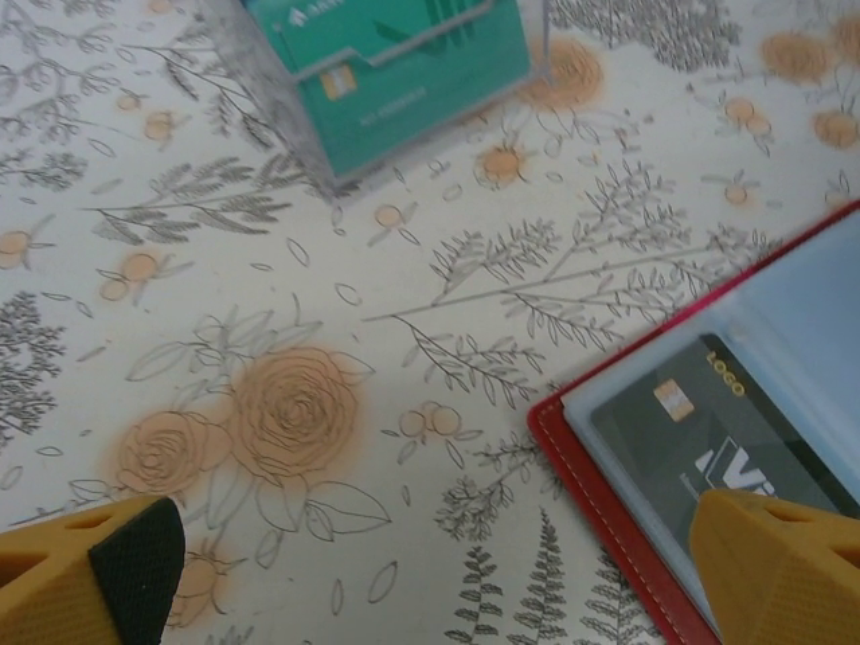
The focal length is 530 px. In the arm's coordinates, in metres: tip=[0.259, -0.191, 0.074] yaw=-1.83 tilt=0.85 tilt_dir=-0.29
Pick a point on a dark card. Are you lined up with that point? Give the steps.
Dark card: at (726, 433)
Spot straight below the gripper: (428, 531)
Gap right in the picture ≈ 0.090 m
Gap up in the picture ≈ 0.026 m
Picture right, in the arm's axes = (cos(yaw), sin(yaw)) = (cos(-1.83), sin(-1.83)) = (-0.256, -0.967)
Picture up, in the arm's axes = (-sin(yaw), cos(yaw)) = (0.967, -0.256)
Move = gap right × picture right + gap up × picture up = 0.090 × (-0.256, -0.967) + 0.026 × (0.967, -0.256) = (0.002, -0.094) m
New position = tip + move = (0.259, -0.191) + (0.002, -0.094) = (0.261, -0.285) m
Length of the move = √(0.002² + (-0.094)²) = 0.094 m
Lined up (within 0.02 m)? 0.094 ≥ 0.02, so no
